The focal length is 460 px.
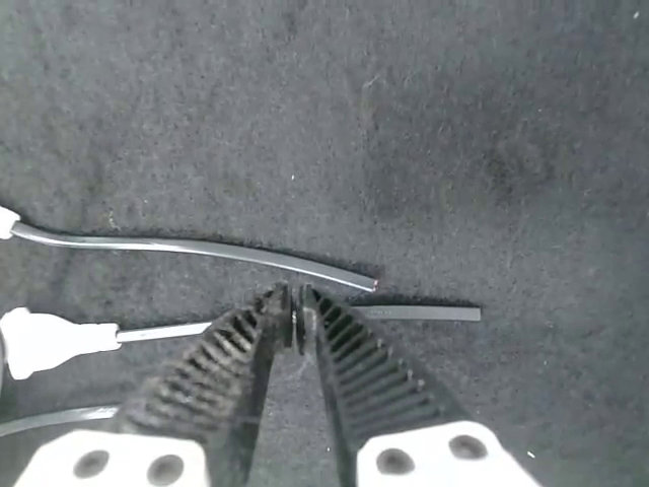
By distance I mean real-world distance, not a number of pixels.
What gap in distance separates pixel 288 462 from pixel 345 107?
13.6 centimetres

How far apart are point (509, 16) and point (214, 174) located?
9.9 cm

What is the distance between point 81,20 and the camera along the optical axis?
14.1cm

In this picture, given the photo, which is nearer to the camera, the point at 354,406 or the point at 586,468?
the point at 354,406

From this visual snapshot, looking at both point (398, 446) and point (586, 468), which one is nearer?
point (398, 446)

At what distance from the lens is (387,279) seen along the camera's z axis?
0.511 feet

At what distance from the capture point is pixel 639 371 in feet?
0.52

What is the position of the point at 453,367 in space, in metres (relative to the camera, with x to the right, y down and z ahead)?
(0.048, 0.046, 0.163)

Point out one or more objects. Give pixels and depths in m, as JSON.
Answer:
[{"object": "plug", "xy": [35, 342], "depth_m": 0.174}]

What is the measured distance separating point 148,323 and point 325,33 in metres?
0.12

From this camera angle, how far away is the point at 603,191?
0.14 metres

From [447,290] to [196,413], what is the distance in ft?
0.32

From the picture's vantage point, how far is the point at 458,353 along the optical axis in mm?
161

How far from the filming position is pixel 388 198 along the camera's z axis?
0.15m

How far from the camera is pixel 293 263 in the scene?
156mm

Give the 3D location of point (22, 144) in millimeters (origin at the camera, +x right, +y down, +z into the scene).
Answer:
(-98, -30, 153)

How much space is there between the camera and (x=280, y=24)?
0.448 feet

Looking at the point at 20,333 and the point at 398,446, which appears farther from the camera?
the point at 20,333
